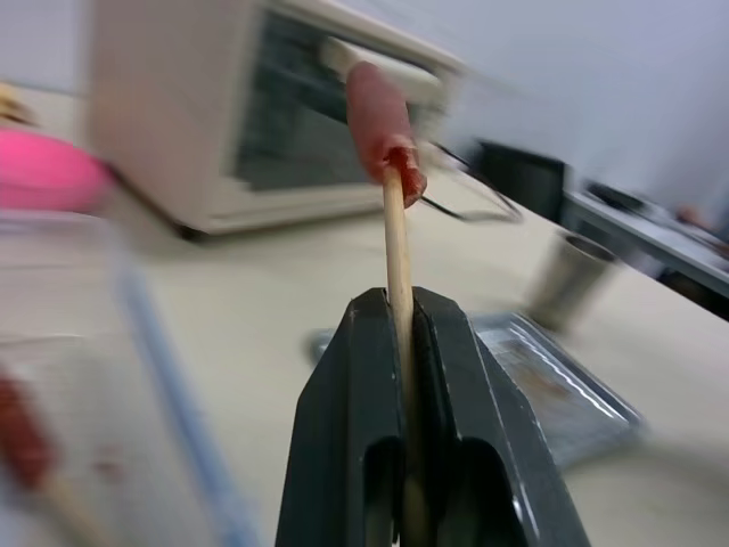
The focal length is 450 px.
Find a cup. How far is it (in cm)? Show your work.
Pixel: (578, 264)
Opposite edges: (543, 271), (589, 294)
Span in pixels = sqrt((589 - 543)^2 + (294 - 271)^2) = 51 px
Physical span ≈ 4.7 cm
Distance from the camera = focal length * physical span / span in pixels = 450 * 4.7 / 51 = 41.5 cm
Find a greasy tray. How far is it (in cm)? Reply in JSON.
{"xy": [586, 421], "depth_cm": 31.9}
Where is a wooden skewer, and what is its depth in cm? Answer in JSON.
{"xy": [416, 529], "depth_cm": 6.4}
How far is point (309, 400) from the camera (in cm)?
6.7
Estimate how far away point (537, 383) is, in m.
0.338
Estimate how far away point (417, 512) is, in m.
0.064
